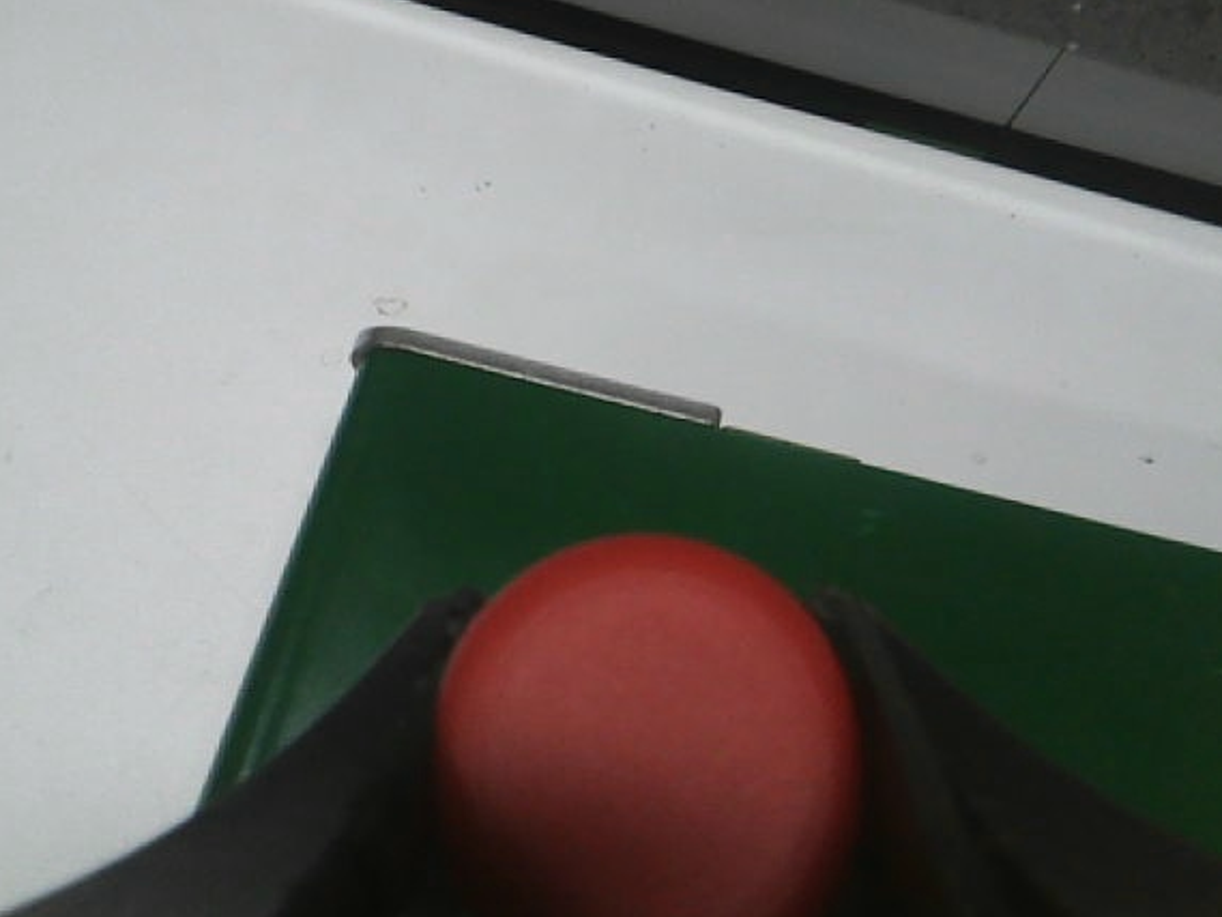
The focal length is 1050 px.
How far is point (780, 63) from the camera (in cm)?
36.3
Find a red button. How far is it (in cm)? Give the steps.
Pixel: (649, 765)
Edges: (437, 762), (860, 762)
Span in pixels = 860 - 437 = 423 px
Physical span ~ 3.8 cm
Distance from the camera = focal length * physical span / span in pixels = 1050 * 3.8 / 423 = 9.4 cm
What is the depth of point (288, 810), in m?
0.075
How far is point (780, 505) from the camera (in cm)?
22.2
